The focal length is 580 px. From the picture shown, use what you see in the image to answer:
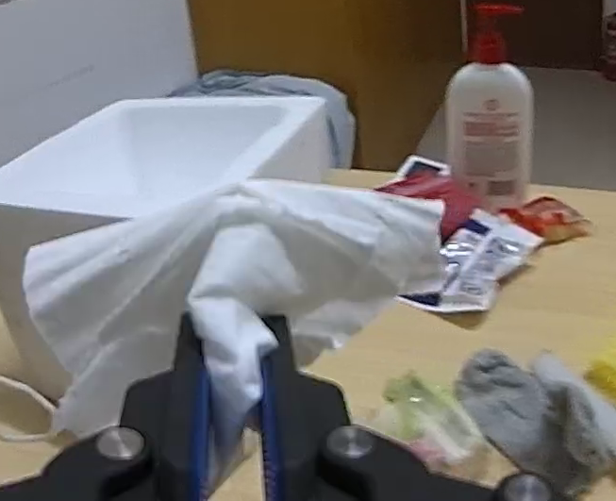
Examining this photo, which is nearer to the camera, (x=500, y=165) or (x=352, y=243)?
(x=352, y=243)

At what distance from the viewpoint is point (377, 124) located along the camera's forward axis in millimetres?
2068

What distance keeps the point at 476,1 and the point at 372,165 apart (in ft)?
7.968

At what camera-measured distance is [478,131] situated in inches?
19.98

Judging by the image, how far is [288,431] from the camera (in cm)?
8.7

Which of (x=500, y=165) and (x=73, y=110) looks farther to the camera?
(x=73, y=110)

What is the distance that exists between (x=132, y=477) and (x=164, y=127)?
0.365m

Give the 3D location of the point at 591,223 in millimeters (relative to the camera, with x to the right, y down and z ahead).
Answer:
(274, -19, 510)

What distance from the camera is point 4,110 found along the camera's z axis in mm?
1235

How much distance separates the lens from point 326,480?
3.11 inches

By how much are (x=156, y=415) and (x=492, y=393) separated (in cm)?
28.9

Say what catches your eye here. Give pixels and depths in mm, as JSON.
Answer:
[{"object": "crumpled white cloth", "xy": [230, 266], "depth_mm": 123}]

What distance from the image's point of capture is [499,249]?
0.453 meters

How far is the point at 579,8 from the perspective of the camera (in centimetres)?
346.4

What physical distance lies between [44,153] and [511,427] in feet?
1.114

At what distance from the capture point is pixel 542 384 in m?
0.337

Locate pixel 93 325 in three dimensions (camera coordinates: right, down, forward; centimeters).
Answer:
(-5.1, 1.9, 13.4)

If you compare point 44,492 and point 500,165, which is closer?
point 44,492
